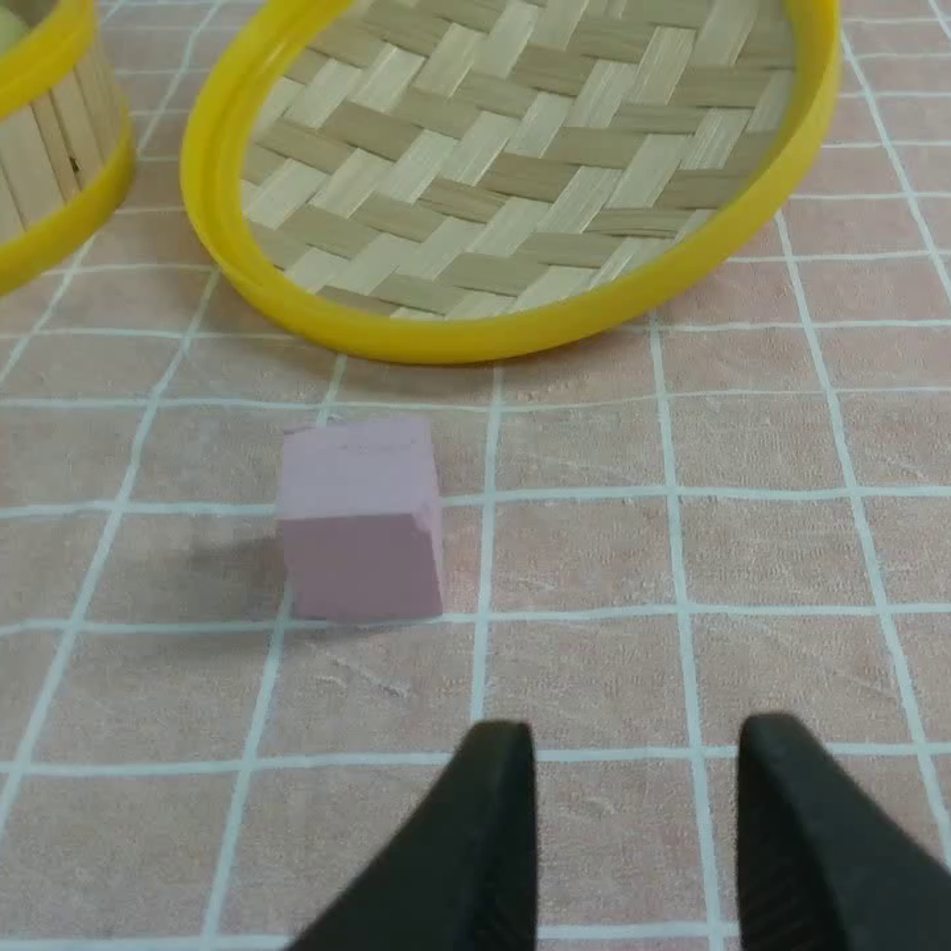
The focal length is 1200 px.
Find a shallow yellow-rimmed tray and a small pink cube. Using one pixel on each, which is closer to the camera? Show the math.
Shallow yellow-rimmed tray: at (485, 167), depth ≈ 42.0 cm
Small pink cube: at (355, 490), depth ≈ 27.0 cm
Depths: 27.0 < 42.0
Closer to the camera: small pink cube
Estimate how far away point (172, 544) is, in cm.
30.8
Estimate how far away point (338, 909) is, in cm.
8.1
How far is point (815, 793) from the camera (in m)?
0.097
